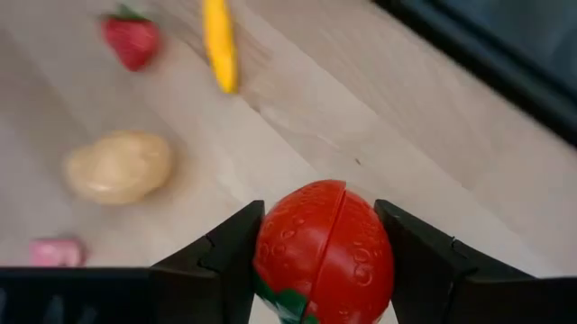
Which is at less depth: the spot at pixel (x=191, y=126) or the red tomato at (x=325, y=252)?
the red tomato at (x=325, y=252)
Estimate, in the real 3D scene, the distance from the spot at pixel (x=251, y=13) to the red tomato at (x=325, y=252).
~17.1 cm
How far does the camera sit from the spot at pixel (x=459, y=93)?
~15.7 cm
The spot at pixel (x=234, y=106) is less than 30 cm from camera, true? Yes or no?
yes
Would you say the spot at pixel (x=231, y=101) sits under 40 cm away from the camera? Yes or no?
yes
